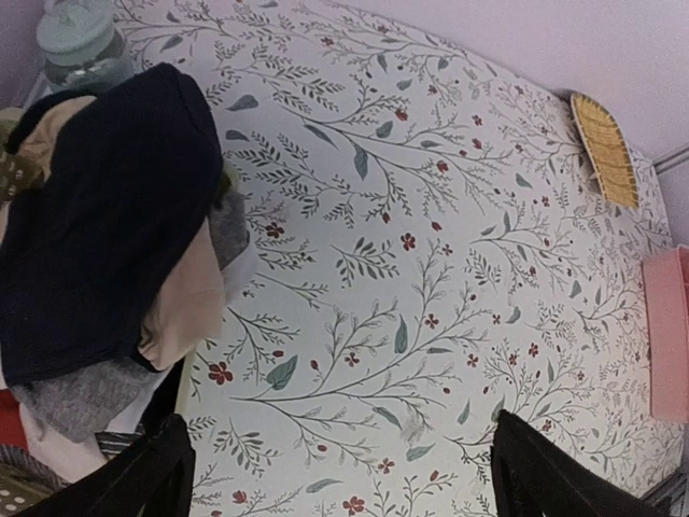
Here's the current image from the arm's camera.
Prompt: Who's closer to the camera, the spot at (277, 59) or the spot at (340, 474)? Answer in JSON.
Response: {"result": "spot at (340, 474)"}

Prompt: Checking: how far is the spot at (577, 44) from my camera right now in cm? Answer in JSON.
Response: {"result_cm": 42.1}

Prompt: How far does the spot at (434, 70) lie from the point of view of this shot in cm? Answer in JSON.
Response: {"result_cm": 43.3}

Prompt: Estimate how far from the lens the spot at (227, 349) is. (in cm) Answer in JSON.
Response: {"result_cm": 27.2}

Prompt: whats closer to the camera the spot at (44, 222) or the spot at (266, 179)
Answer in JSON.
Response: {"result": "spot at (44, 222)"}

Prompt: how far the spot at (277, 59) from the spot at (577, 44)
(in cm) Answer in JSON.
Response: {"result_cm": 45.1}

